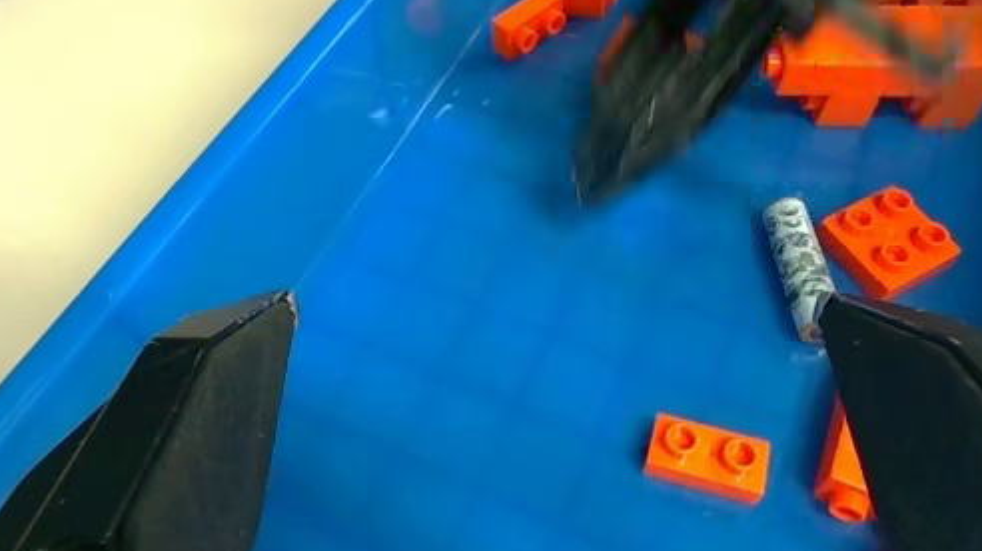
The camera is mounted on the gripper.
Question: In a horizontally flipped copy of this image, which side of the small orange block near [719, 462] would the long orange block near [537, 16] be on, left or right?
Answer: right

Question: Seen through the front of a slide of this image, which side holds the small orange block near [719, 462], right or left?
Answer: right

